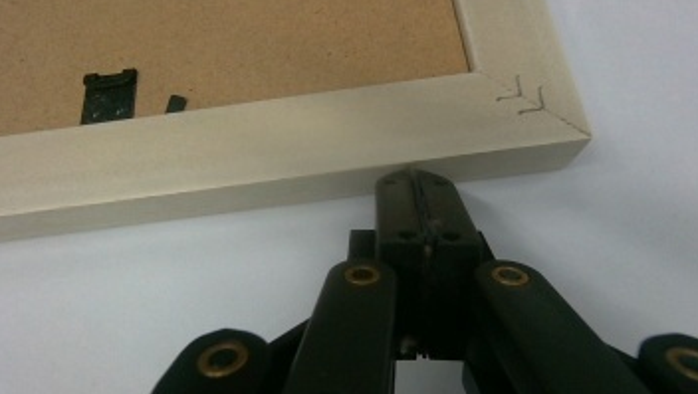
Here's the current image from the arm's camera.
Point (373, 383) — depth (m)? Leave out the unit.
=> 0.051
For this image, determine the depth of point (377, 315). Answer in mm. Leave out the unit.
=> 63
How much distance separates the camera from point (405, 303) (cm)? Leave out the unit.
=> 8.0
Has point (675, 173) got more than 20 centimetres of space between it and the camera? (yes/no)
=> No
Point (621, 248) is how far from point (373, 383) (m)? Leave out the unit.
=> 0.094
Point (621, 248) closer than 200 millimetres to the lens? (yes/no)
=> Yes
